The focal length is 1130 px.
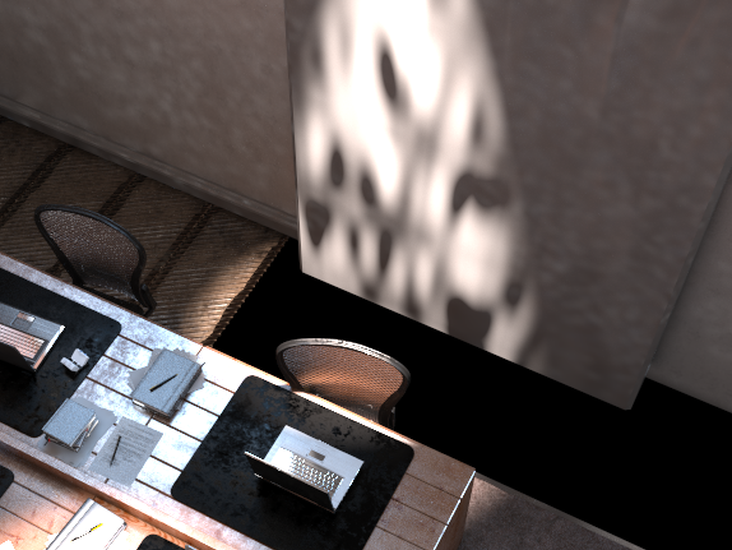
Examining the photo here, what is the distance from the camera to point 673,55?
401 centimetres

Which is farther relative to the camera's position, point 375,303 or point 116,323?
point 375,303

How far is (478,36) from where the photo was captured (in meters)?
4.37

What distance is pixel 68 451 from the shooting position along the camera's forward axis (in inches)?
190

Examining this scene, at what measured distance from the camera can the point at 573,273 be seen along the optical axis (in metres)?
5.12

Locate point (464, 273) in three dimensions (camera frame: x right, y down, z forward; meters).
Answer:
(0.48, 0.00, 5.51)

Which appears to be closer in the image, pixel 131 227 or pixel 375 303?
pixel 375 303

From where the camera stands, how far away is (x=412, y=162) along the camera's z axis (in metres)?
5.09

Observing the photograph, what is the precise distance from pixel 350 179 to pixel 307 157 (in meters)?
0.23

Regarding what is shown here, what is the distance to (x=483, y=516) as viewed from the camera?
17.9ft

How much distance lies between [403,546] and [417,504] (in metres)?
0.20

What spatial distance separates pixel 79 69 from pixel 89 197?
75 centimetres

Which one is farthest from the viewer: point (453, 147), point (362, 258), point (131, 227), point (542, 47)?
point (131, 227)

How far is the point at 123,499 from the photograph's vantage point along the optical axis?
4.60m

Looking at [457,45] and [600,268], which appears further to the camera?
[600,268]

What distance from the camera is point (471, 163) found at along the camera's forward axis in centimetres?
491

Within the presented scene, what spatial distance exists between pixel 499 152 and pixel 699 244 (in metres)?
0.93

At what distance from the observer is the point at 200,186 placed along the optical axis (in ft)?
21.6

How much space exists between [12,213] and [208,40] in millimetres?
1769

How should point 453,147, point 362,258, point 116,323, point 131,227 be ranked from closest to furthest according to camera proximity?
point 453,147
point 116,323
point 362,258
point 131,227

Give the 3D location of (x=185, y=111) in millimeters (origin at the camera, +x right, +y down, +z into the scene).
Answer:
(-984, -886, 6208)

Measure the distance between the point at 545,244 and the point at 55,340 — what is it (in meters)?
2.26

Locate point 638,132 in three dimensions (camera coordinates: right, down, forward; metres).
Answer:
(1.03, -0.54, 4.34)
